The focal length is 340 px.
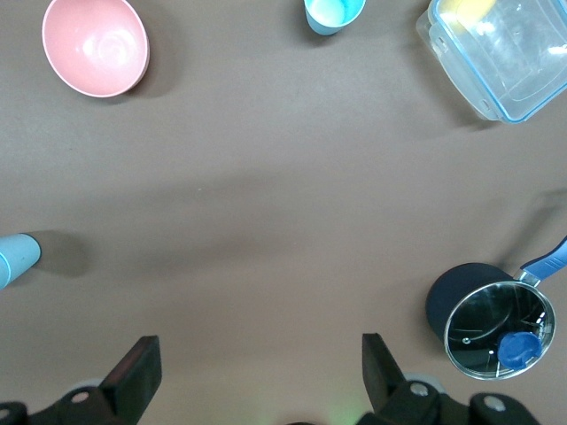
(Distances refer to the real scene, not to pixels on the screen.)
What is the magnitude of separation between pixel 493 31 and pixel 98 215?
654 millimetres

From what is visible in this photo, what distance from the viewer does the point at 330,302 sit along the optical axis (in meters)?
0.603

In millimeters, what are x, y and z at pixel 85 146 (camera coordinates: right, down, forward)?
(-314, -106, 534)

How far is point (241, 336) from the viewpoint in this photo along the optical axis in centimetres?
61.7

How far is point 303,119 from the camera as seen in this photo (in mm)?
527

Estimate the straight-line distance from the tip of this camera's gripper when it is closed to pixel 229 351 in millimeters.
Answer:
508

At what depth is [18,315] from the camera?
1.979 ft

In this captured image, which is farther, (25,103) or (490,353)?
(490,353)

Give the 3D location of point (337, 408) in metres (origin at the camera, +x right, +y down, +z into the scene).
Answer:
(0.101, 0.377, 0.659)

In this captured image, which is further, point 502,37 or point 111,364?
point 111,364

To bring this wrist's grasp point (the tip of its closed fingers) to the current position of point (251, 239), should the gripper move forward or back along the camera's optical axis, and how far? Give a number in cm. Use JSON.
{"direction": "forward", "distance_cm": 40.9}

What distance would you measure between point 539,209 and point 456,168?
0.533 ft

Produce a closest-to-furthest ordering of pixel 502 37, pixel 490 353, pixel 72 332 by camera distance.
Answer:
pixel 502 37, pixel 490 353, pixel 72 332

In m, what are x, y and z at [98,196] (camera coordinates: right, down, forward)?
(-0.304, -0.029, 0.553)

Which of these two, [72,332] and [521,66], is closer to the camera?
[521,66]

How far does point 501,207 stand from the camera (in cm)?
56.4

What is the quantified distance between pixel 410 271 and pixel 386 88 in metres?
0.305

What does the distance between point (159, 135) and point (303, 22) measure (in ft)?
0.897

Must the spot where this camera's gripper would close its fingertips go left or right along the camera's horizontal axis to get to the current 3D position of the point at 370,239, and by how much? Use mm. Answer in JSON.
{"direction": "right", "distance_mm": 153}

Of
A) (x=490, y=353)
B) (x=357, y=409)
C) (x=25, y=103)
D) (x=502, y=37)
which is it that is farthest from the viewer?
(x=357, y=409)

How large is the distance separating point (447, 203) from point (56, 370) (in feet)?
2.501

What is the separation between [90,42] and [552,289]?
2.782 ft

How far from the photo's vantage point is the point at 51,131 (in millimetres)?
528

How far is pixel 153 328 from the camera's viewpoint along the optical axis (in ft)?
2.007

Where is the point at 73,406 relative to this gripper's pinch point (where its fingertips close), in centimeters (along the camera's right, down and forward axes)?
(-5.1, -0.4, -6.5)

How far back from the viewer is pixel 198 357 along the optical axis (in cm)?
62.7

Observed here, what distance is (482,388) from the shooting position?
2.138ft
